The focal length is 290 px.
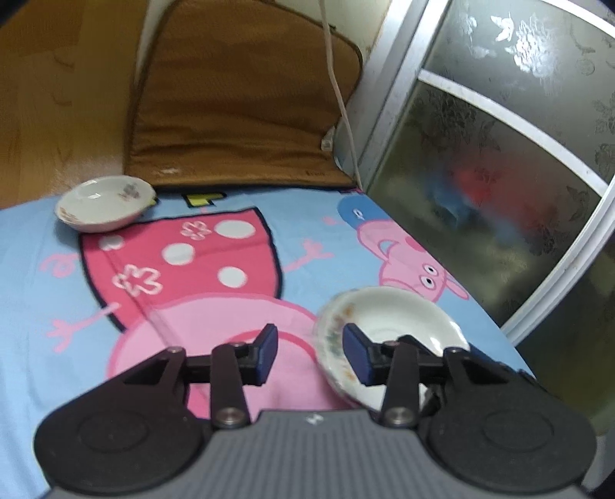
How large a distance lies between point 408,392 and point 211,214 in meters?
0.28

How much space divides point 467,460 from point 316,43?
0.50 m

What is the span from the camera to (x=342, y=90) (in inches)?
18.30

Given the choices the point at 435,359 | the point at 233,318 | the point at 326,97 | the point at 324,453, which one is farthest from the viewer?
the point at 326,97

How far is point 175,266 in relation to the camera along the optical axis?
0.22 m

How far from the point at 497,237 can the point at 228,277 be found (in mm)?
428

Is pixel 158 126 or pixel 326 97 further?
pixel 326 97

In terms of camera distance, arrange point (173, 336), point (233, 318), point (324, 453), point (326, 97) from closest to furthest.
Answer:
1. point (324, 453)
2. point (173, 336)
3. point (233, 318)
4. point (326, 97)

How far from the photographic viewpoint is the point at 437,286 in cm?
32.3

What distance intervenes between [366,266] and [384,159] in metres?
0.35

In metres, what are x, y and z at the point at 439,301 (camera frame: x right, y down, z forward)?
(0.141, 0.043, 0.300)

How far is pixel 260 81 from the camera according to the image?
35.8 centimetres

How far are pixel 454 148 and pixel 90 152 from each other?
579 mm

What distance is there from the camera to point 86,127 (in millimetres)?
262

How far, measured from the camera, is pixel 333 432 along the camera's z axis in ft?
0.18

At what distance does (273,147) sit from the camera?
0.45 m

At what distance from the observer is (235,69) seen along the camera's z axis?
0.32 m

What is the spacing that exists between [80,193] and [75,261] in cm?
10.7

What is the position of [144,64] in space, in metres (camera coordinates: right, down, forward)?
(-0.220, -0.257, 0.253)

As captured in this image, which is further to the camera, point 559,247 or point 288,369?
point 559,247

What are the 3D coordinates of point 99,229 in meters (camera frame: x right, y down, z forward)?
(-0.202, -0.032, 0.211)

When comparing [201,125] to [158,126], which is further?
[201,125]

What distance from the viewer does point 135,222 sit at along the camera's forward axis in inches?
9.84
